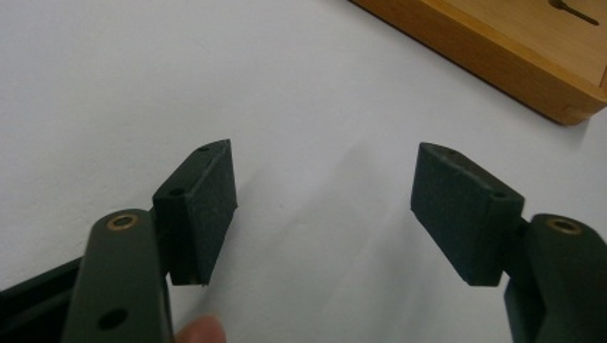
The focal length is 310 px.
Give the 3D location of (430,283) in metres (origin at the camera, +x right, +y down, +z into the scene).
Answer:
(0.046, 0.040, 0.110)

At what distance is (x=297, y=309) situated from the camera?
100 mm

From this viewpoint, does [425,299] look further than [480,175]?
Yes

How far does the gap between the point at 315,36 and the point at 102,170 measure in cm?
11.8

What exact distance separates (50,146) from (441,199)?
137mm

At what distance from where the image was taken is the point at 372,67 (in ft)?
0.52

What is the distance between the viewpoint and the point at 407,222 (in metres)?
0.12

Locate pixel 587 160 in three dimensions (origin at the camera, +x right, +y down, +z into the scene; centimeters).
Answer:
(13.8, -0.5, 14.8)

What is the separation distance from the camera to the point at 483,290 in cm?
11.1

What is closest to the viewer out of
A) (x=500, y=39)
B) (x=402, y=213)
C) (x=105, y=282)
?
(x=105, y=282)

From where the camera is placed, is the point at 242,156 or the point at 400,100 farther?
the point at 400,100

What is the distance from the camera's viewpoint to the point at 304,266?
0.350 feet

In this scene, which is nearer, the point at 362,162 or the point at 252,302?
the point at 252,302

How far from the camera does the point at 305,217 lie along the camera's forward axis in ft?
0.38

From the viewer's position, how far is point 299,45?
0.16 meters

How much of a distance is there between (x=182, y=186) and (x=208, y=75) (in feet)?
0.28

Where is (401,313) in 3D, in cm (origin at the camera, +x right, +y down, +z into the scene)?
(3.3, 4.8, 10.4)

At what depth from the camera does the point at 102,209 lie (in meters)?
0.11

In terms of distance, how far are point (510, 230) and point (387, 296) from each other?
4.9 centimetres

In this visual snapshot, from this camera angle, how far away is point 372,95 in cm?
14.9

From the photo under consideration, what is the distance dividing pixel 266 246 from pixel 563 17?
19.0 centimetres

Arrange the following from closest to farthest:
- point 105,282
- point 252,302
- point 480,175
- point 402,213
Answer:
point 105,282 → point 480,175 → point 252,302 → point 402,213

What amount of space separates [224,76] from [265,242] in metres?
0.08
